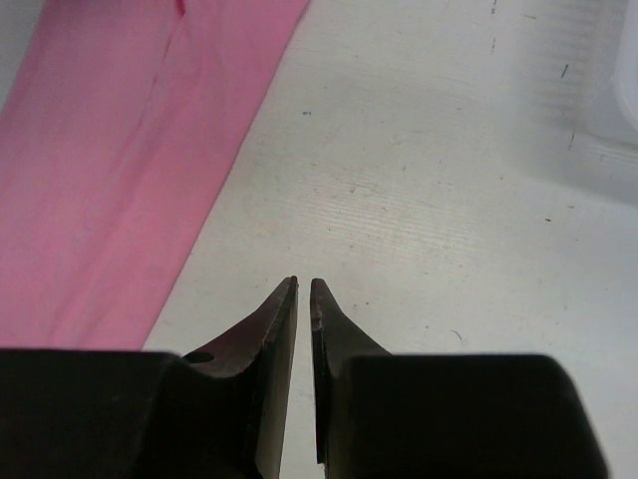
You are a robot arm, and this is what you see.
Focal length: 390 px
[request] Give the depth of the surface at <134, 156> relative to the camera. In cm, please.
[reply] The camera is 34.4 cm from the surface at <134, 156>.
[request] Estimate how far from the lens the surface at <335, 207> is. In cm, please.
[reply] 33.7 cm, roughly.
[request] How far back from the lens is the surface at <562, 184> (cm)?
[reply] 32.3 cm or so.
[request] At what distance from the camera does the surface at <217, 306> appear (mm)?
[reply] Roughly 342 mm.
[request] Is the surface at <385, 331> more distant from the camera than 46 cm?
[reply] No.
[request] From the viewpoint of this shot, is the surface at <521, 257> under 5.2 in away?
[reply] No.
